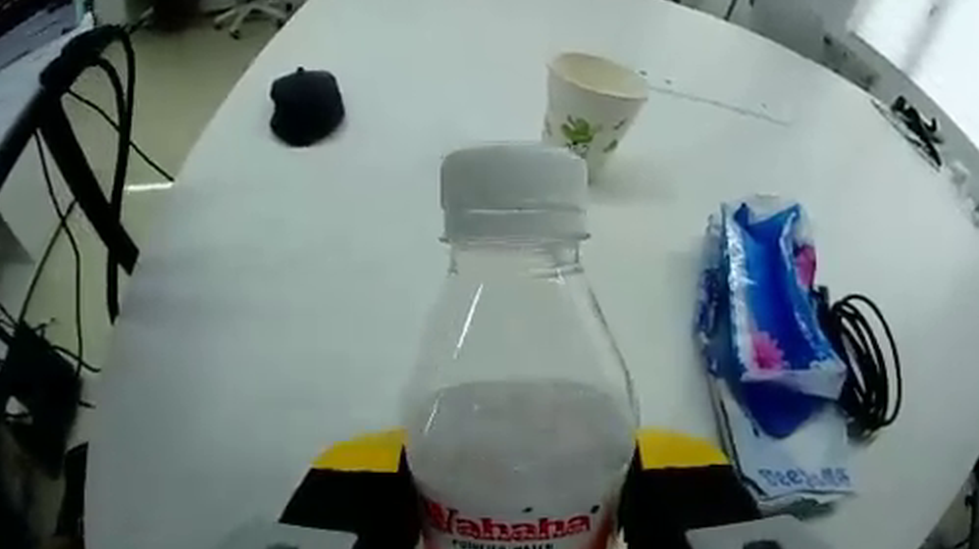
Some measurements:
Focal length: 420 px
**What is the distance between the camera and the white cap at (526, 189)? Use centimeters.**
7.8 cm.

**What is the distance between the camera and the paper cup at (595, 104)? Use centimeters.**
26.1 cm.

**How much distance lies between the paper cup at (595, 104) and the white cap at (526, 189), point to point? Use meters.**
0.208 m.

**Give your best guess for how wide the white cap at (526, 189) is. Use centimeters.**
1.8 cm.

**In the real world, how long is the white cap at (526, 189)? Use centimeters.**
2.8 cm.

